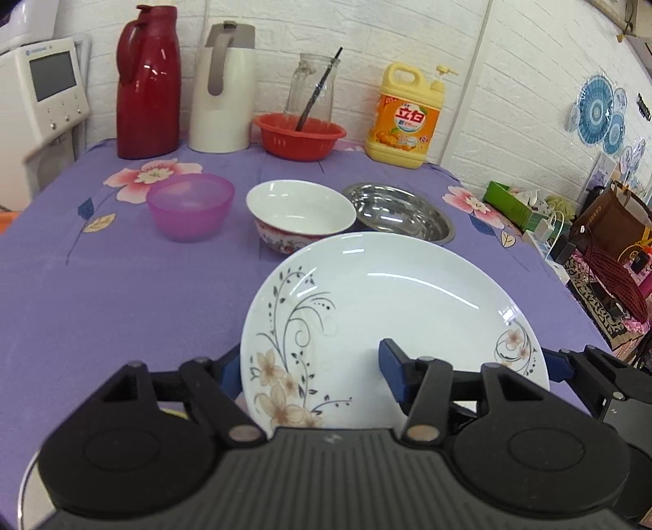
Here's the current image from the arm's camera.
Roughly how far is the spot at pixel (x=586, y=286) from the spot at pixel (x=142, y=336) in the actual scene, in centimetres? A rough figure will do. Estimated: 94 centimetres.
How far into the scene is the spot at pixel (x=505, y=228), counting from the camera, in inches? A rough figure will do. 20 inches from the camera.
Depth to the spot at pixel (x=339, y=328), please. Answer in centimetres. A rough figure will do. Approximately 17 centimetres.
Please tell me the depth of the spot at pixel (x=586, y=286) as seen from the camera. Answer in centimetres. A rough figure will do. Depth: 62 centimetres.
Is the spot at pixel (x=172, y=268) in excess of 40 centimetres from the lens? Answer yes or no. no
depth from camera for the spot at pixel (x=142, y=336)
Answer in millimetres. Around 195 millimetres.
